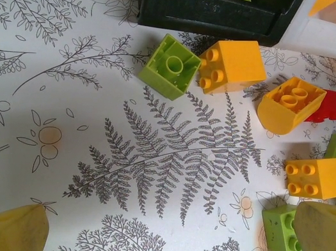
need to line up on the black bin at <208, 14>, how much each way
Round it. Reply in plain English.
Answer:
Needs 0.03 metres to the right and 0.06 metres up to point at the black bin at <208, 14>.
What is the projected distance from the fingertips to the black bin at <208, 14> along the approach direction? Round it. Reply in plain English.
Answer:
Approximately 0.12 metres.
